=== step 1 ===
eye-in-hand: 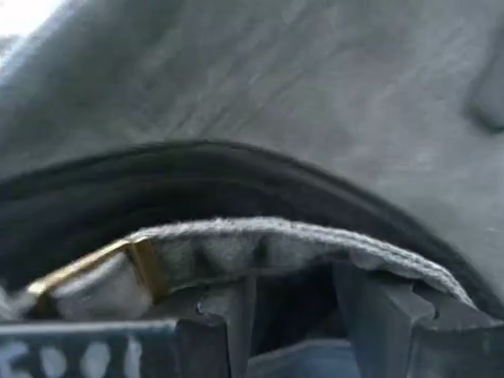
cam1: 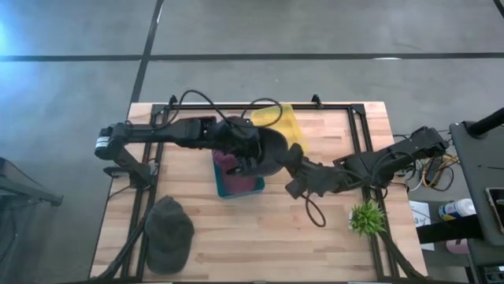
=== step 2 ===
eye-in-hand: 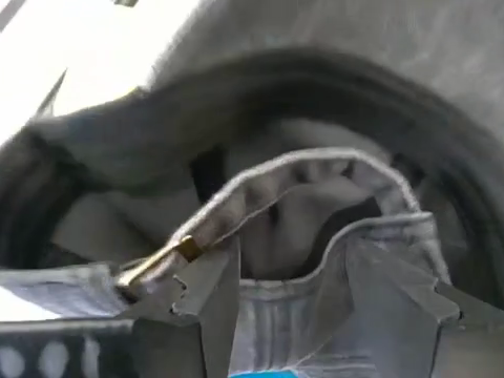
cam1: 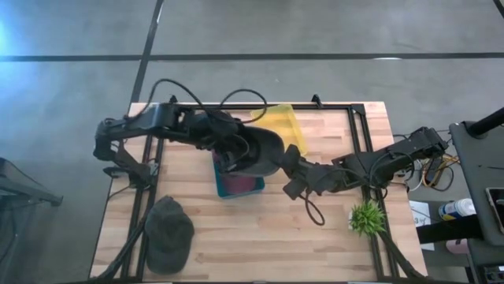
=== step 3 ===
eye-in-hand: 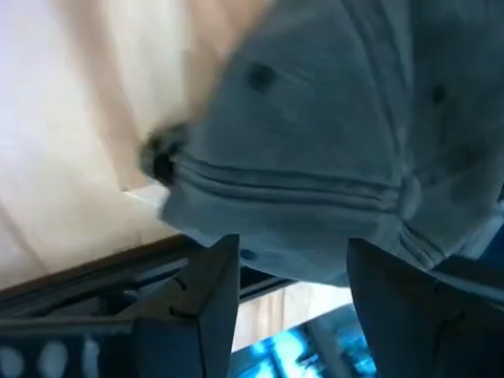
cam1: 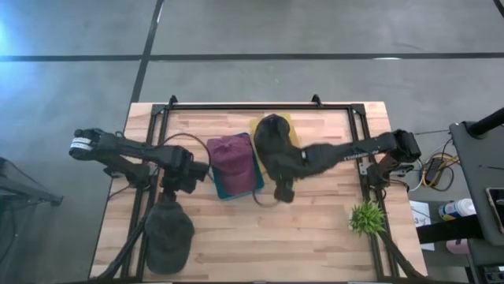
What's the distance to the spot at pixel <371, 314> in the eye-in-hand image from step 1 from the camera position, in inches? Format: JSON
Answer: {"estimate_in": 3.0}
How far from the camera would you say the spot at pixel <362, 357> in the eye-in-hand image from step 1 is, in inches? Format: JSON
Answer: {"estimate_in": 3.2}
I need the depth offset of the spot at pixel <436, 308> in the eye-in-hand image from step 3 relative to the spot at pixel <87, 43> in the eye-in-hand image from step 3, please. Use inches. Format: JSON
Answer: {"estimate_in": -3.0}
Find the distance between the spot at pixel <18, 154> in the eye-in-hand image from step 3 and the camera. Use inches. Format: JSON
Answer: {"estimate_in": 6.1}
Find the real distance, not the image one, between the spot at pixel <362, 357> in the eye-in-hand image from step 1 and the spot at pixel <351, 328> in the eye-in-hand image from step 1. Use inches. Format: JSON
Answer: {"estimate_in": 0.3}
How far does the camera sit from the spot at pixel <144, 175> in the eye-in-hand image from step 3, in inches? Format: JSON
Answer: {"estimate_in": 7.3}
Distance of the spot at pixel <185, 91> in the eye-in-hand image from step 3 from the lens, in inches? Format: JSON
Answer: {"estimate_in": 6.5}
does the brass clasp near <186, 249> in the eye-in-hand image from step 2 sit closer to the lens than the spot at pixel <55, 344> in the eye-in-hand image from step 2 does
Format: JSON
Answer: {"estimate": false}
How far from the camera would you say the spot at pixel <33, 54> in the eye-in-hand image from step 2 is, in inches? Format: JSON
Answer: {"estimate_in": 19.1}
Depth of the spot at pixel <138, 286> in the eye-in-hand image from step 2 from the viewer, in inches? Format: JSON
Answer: {"estimate_in": 3.4}
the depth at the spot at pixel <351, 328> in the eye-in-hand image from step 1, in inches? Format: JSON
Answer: {"estimate_in": 3.4}
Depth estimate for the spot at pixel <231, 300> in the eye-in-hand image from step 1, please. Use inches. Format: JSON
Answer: {"estimate_in": 2.6}
